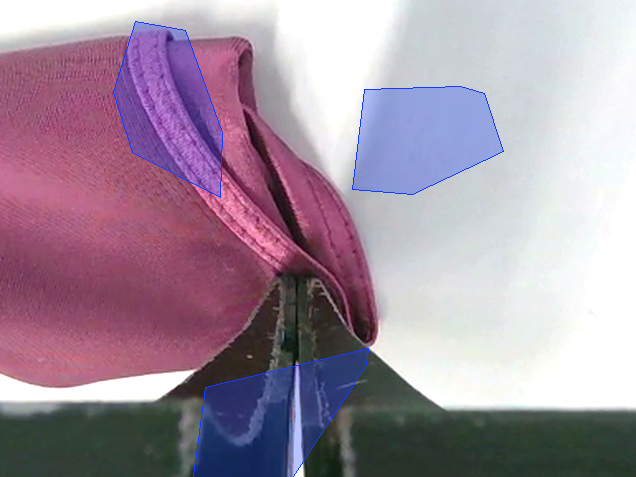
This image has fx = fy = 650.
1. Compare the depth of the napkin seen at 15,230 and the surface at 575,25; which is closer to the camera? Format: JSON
{"answer": "surface at 575,25"}
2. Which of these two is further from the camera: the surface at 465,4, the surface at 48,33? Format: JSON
{"answer": "surface at 48,33"}
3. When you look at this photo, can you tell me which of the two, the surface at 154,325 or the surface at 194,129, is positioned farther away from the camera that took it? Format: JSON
{"answer": "surface at 154,325"}
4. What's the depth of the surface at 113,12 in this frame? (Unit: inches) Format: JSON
{"answer_in": 5.5}
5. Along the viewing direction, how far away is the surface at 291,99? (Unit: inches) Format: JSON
{"answer_in": 5.4}
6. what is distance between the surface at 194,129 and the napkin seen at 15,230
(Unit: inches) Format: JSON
{"answer_in": 2.3}
